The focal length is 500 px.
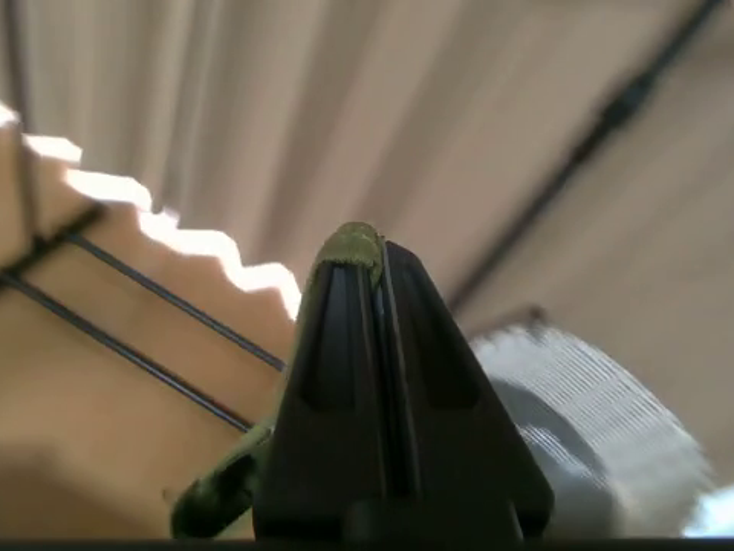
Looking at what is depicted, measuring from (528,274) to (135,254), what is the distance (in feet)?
2.589

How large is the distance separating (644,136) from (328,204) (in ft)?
1.734

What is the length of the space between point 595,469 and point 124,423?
777 millimetres

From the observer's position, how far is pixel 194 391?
2.922ft

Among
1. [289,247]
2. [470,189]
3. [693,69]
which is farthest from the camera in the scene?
[289,247]

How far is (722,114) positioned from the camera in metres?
0.700

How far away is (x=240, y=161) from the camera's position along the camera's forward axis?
958mm

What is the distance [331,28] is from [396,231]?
1.230ft

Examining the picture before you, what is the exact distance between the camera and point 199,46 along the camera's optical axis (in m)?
0.828

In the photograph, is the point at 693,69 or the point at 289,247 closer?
the point at 693,69

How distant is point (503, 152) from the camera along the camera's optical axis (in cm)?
79.0

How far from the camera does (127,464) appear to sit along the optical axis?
0.775 meters

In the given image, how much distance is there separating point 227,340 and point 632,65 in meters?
0.803

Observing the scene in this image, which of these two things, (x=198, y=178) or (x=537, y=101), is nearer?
(x=537, y=101)

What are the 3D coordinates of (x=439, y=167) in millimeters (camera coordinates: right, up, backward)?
(119, 177, -837)

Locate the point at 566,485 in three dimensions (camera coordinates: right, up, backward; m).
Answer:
(0.333, -0.353, -0.858)

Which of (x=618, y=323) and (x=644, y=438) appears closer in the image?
(x=644, y=438)

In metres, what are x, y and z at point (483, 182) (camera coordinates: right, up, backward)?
(0.191, 0.151, -0.838)

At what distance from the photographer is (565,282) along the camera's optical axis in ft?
3.076

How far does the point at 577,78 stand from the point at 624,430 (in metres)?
0.518

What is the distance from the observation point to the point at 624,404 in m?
0.761

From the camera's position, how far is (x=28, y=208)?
98.1cm

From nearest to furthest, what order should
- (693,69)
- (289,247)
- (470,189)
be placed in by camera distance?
(693,69)
(470,189)
(289,247)
